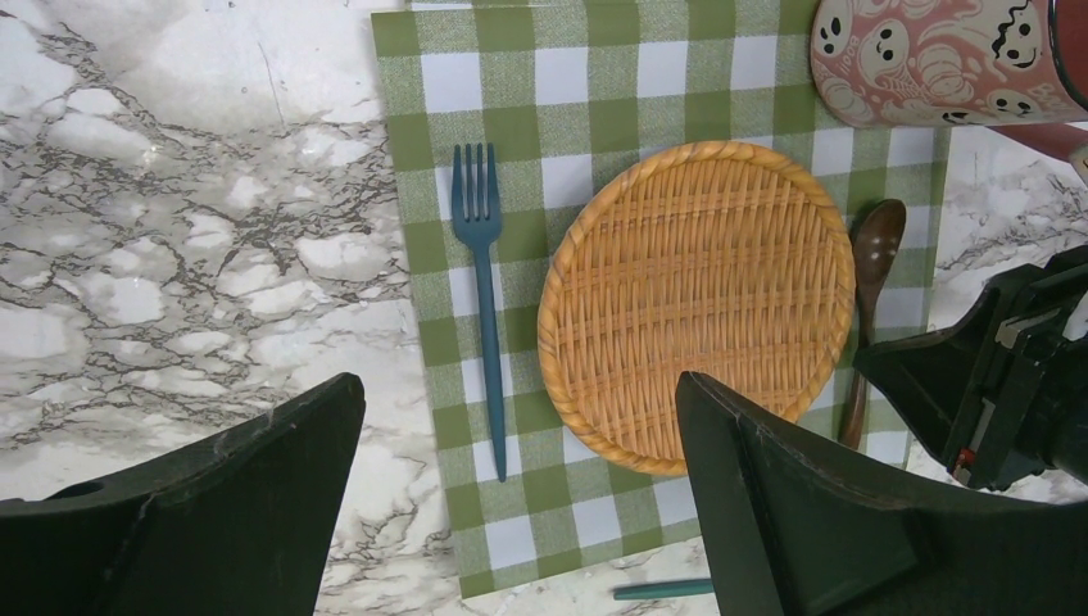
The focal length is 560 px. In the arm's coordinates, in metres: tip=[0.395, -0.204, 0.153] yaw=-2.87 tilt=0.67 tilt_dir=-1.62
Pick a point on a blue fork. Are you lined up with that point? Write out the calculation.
Blue fork: at (474, 205)
Going straight down, the gripper lands at: (466, 289)
Offset right in the image ≈ 0.005 m
Offset up in the image ≈ 0.040 m
Image right, in the arm's axes = (cos(yaw), sin(yaw)) = (cos(-2.87), sin(-2.87)) = (-0.963, -0.268)
Image up, in the arm's axes = (-sin(yaw), cos(yaw)) = (0.268, -0.963)
Move = offset right × image right + offset up × image up = 0.005 × (-0.963, -0.268) + 0.040 × (0.268, -0.963) = (0.006, -0.040) m
Target = tip + move = (0.395, -0.204) + (0.006, -0.040) = (0.401, -0.244) m
Length of the move = √(0.006² + (-0.040)²) = 0.040 m
Lined up (within 0.02 m)? 0.040 ≥ 0.02, so no
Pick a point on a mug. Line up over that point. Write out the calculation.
Mug: at (923, 63)
Going straight down, the gripper lands at: (466, 289)
Offset right in the image ≈ 0.177 m
Offset up in the image ≈ 0.097 m
Image right, in the arm's axes = (cos(yaw), sin(yaw)) = (cos(-2.87), sin(-2.87)) = (-0.963, -0.268)
Image up, in the arm's axes = (-sin(yaw), cos(yaw)) = (0.268, -0.963)
Move = offset right × image right + offset up × image up = 0.177 × (-0.963, -0.268) + 0.097 × (0.268, -0.963) = (-0.144, -0.141) m
Target = tip + move = (0.395, -0.204) + (-0.144, -0.141) = (0.251, -0.345) m
Length of the move = √((-0.144)² + (-0.141)²) = 0.202 m
Already lined up (within 0.02 m)? 0.202 ≥ 0.02, so no
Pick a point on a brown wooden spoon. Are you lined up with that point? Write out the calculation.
Brown wooden spoon: at (878, 238)
Going straight down, the gripper lands at: (466, 289)
Offset right in the image ≈ 0.226 m
Offset up in the image ≈ 0.020 m
Image right, in the arm's axes = (cos(yaw), sin(yaw)) = (cos(-2.87), sin(-2.87)) = (-0.963, -0.268)
Image up, in the arm's axes = (-sin(yaw), cos(yaw)) = (0.268, -0.963)
Move = offset right × image right + offset up × image up = 0.226 × (-0.963, -0.268) + 0.020 × (0.268, -0.963) = (-0.212, -0.080) m
Target = tip + move = (0.395, -0.204) + (-0.212, -0.080) = (0.183, -0.284) m
Length of the move = √((-0.212)² + (-0.080)²) = 0.227 m
Lined up (within 0.02 m)? 0.227 ≥ 0.02, so no
